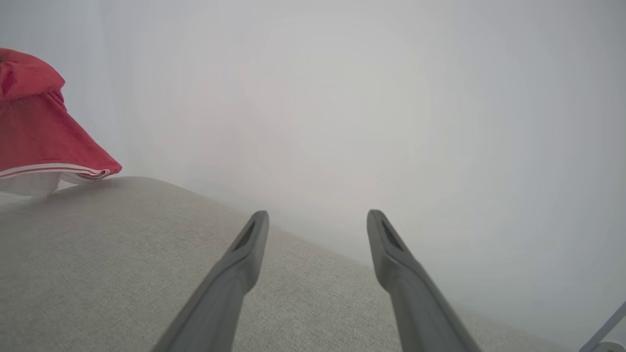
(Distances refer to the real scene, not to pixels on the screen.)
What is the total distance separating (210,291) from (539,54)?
43.8 cm

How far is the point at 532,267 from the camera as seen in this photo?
375 millimetres

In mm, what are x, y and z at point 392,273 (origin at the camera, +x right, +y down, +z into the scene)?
(26, 32, 79)

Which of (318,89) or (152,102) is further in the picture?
(152,102)

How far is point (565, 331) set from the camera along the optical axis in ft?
1.240

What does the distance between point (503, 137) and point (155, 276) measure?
1.619 ft

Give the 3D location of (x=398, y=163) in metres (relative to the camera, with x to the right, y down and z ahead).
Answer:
(0.151, -0.021, 0.422)

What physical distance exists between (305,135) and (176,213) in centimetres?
27.3

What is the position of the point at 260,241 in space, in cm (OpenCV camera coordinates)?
(-2.0, 2.6, 9.4)

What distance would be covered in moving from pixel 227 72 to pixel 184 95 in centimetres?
16.4

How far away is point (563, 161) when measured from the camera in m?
0.320

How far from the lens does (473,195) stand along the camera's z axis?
384mm

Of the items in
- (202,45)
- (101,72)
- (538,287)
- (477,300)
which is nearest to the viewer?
(538,287)

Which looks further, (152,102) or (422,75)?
(152,102)

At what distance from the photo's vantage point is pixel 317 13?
1.348ft

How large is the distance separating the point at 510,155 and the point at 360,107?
235 mm

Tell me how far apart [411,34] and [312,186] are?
12.54 inches

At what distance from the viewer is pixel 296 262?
1.125 ft

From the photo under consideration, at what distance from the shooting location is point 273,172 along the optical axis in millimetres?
553

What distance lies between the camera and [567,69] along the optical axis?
0.953 feet

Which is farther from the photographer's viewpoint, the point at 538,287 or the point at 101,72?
the point at 101,72

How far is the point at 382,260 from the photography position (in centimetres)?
8.3

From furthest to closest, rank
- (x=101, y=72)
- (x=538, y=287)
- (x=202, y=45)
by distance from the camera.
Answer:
1. (x=101, y=72)
2. (x=202, y=45)
3. (x=538, y=287)
